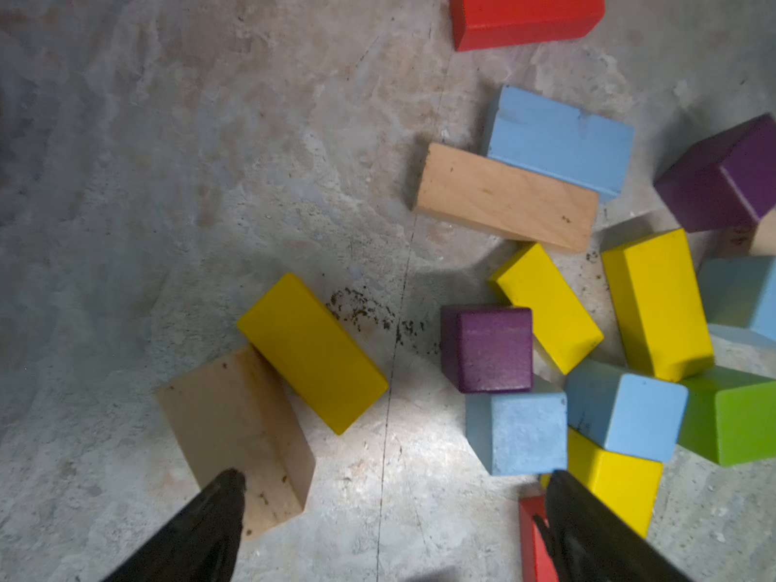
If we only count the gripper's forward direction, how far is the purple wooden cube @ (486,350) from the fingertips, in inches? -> 1.5 inches.
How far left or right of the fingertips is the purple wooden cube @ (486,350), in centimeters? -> Right: 3.4 centimeters.
